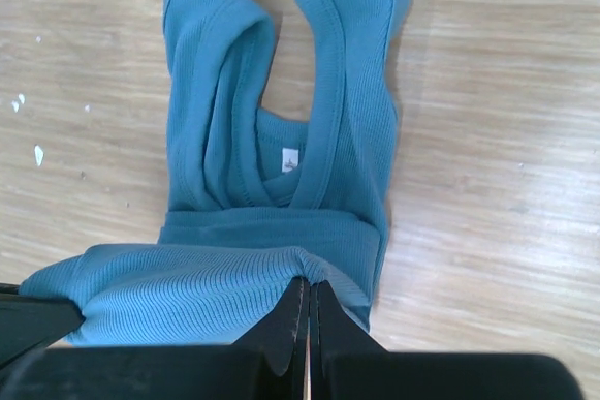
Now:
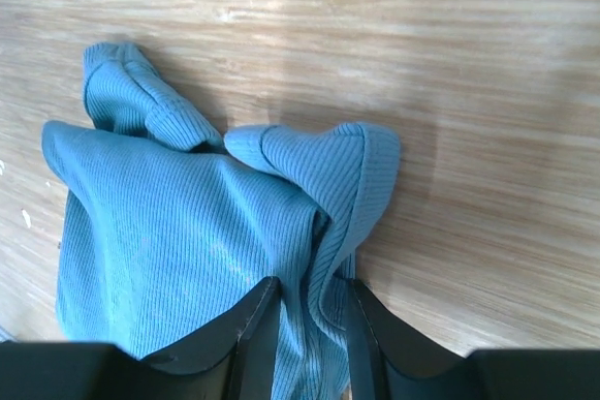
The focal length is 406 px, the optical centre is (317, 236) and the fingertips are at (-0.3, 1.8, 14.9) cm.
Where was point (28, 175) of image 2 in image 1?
[59, 103]
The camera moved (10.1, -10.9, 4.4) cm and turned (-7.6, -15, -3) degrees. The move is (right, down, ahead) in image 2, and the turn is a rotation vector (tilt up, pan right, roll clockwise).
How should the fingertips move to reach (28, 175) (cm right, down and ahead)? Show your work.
Match in image 1: (59, 103)
Lens distortion: small
With the camera's turn undone = (59, 103) rotated by (7.6, 15, 3) degrees = (188, 50)
Disparity in x = 188 - 28 = 160 px
Pixels from centre = 188 - 317 = -129 px
Depth = (focal length × move right - pixels from centre × move ahead) / disparity = (406 × 10.1 - (-129) × 4.4) / 160 = (4100.6 - (-567.6)) / 160 = 4668.2 / 160 = 29.2 cm
Right of the camera ≈ -21.1 cm
Down from the camera ≈ -4.5 cm
From the fingertips = (right, down, depth) - fingertips = (-21.1, -4.5, 29.2) - (-0.3, 1.8, 14.9) = (-20.8, -6.3, 14.3) cm
Would closing now pinch that exact spot? no
